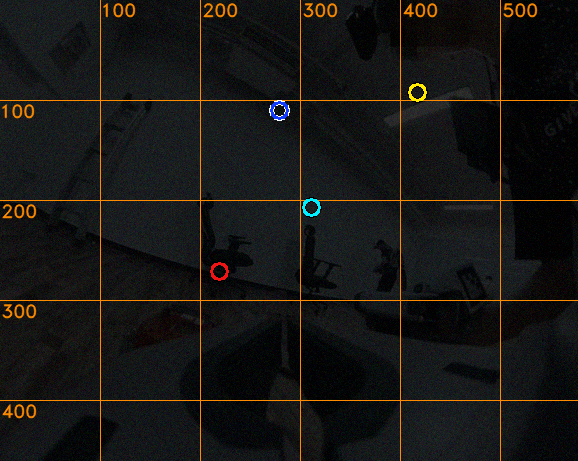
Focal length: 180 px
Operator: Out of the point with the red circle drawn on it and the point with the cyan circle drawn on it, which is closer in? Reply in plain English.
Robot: the point with the red circle drawn on it
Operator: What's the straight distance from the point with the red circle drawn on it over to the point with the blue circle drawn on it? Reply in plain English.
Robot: Estimated: 2.87 metres.
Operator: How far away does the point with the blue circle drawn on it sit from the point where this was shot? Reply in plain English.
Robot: That's 2.74 metres.
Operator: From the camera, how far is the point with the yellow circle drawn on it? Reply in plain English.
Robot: Around 2.10 metres.
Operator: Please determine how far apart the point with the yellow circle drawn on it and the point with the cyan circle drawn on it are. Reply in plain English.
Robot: I'd say 2.81 metres.
